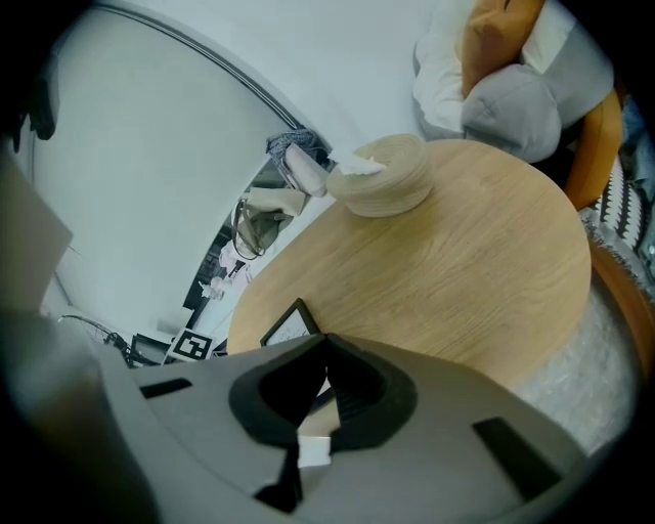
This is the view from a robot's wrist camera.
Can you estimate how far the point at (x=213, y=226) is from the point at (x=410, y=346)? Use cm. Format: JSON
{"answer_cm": 108.4}
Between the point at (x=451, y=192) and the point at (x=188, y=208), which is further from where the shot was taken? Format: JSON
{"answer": "point at (x=188, y=208)"}
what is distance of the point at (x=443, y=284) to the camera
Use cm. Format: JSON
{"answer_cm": 17.8}
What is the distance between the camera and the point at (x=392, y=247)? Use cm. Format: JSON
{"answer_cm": 25.5}
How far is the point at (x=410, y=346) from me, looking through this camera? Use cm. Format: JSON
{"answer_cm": 17.2}
